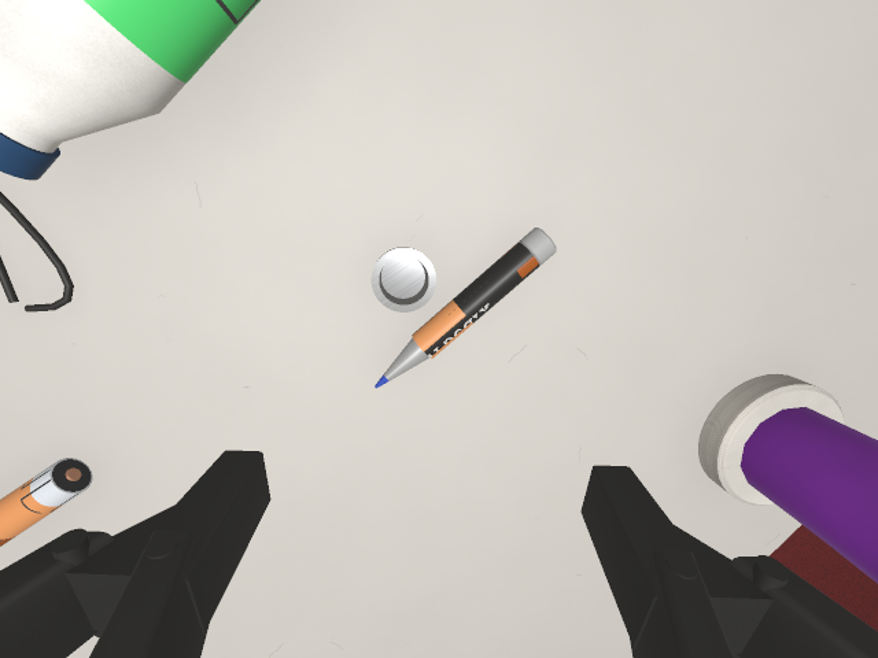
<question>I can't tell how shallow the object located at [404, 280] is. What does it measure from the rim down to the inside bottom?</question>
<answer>~13 mm</answer>
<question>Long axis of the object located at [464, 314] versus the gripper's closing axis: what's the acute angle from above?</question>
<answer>~43°</answer>
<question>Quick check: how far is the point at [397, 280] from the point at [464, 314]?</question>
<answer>~40 mm</answer>
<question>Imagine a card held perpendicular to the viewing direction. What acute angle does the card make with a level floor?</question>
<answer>~17°</answer>
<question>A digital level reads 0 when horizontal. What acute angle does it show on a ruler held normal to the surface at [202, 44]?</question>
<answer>~3°</answer>
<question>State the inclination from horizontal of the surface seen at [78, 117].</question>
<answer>~68°</answer>
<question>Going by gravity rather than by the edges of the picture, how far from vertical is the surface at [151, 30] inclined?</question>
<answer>~38°</answer>
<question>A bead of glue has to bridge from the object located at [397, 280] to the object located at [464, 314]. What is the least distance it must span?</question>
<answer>~10 mm</answer>
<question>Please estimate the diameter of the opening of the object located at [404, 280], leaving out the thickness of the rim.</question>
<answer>~25 mm</answer>
